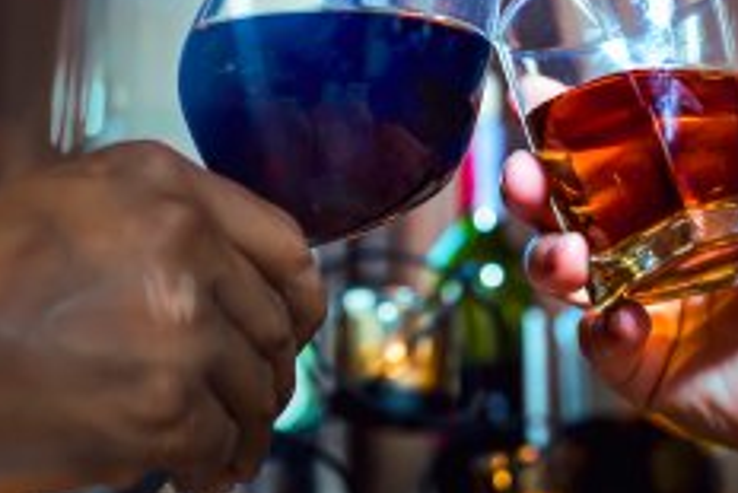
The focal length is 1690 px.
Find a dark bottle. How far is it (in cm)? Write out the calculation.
Pixel: (485, 275)
Endpoints: (485, 84), (491, 421)
Size in the image = √((491 - 485)² + (421 - 84)²) = 337 px
Real size ≈ 15.9 cm
Distance from the camera = focal length · real size / size in the image = 1690 · 15.9 / 337 = 79.7 cm
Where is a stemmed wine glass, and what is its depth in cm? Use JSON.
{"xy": [335, 71], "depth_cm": 42.9}
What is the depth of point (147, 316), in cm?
39.5
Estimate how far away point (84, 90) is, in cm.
48.2
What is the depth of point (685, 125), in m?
0.46
